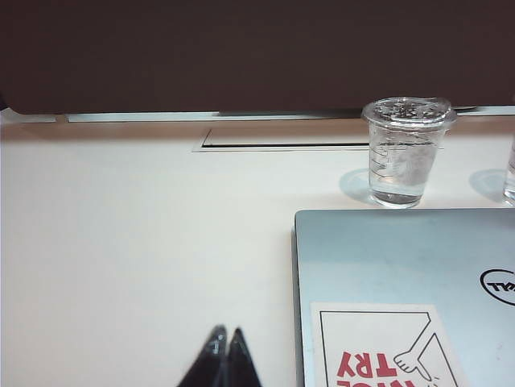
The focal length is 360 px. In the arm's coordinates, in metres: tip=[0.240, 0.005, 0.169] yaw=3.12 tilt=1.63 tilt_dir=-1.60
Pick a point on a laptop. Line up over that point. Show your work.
Laptop: pixel (405, 292)
Spot straight below the gripper: below the picture
Gap right in the picture: about 0.113 m
Gap up in the picture: about 0.156 m
Picture right, in the arm's axes = (cos(yaw), sin(yaw)) = (cos(3.12), sin(3.12)) = (-1.000, 0.022)
Picture up, in the arm's axes = (-sin(yaw), cos(yaw)) = (-0.022, -1.000)
Move = gap right * picture right + gap up * picture up = 0.113 * (-1.000, 0.022) + 0.156 * (-0.022, -1.000) = (-0.116, -0.154) m
Target = tip + move = (0.240, 0.005) + (-0.116, -0.154) = (0.124, -0.149) m
Length of the move = sqrt((-0.116)^2 + (-0.154)^2) = 0.193 m
Lined up before the move (within 0.02 m)? 0.193 >= 0.02, so no
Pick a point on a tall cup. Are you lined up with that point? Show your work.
Tall cup: pixel (406, 126)
Spot straight below the gripper: below the picture
Gap right in the picture: about 0.149 m
Gap up in the picture: about 0.290 m
Picture right, in the arm's axes = (cos(yaw), sin(yaw)) = (cos(3.12), sin(3.12)) = (-1.000, 0.022)
Picture up, in the arm's axes = (-sin(yaw), cos(yaw)) = (-0.022, -1.000)
Move = gap right * picture right + gap up * picture up = 0.149 * (-1.000, 0.022) + 0.290 * (-0.022, -1.000) = (-0.155, -0.287) m
Target = tip + move = (0.240, 0.005) + (-0.155, -0.287) = (0.085, -0.282) m
Length of the move = sqrt((-0.155)^2 + (-0.287)^2) = 0.326 m
Lined up (within 0.02 m)? 0.326 >= 0.02, so no
